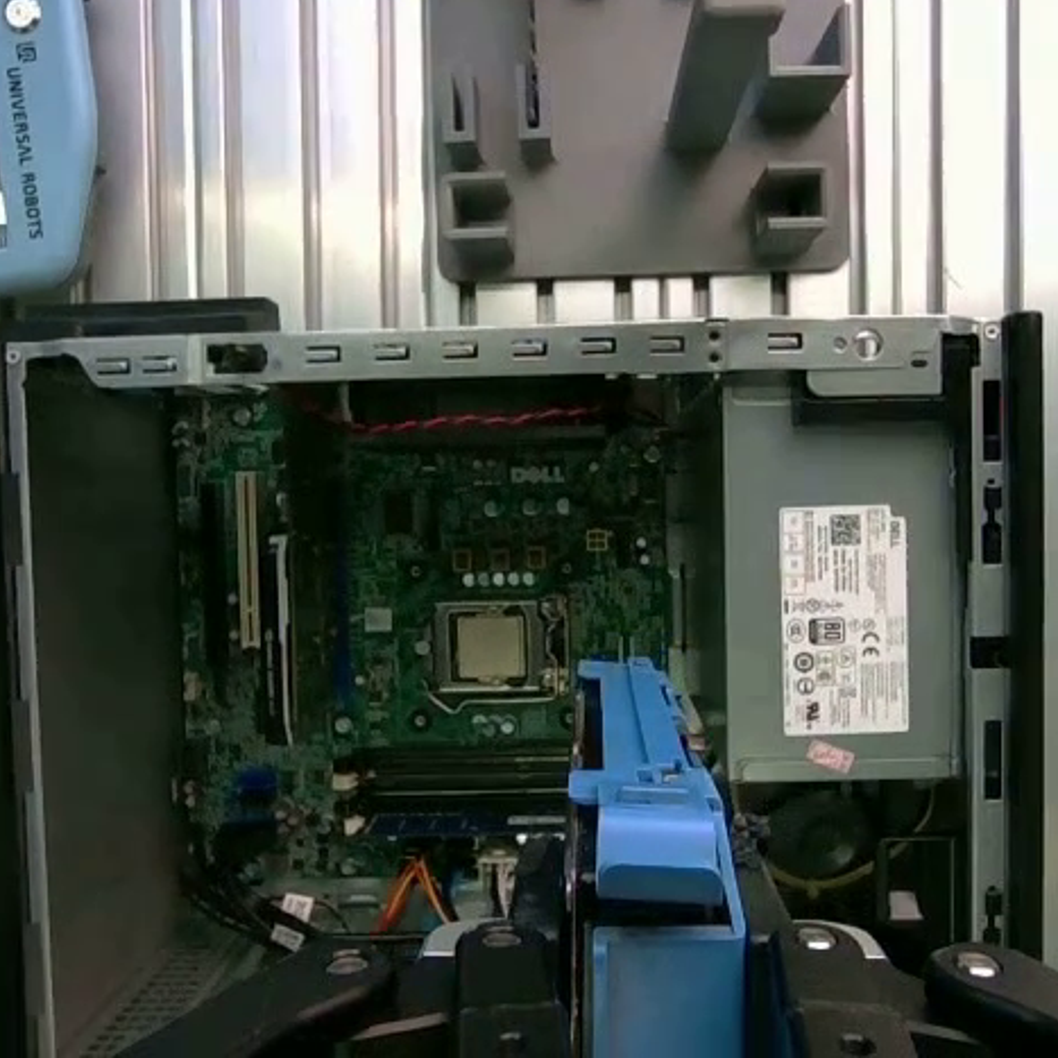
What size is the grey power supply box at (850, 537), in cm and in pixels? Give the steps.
Real size ~ 13.6 cm
Edge pixels: (848, 371), (855, 776)
Size in pixels = sqrt((855 - 848)**2 + (776 - 371)**2) = 405 px
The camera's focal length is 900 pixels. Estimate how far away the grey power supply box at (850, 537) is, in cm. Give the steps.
Depth = focal length * real size / size in pixels = 900 * 13.6 / 405 = 30.2 cm
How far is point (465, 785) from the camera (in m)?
0.441
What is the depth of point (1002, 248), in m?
0.452
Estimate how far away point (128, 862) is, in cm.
38.2
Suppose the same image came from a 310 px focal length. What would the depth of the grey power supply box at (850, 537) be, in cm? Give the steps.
Depth = focal length * real size / size in pixels = 310 * 13.6 / 405 = 10.4 cm
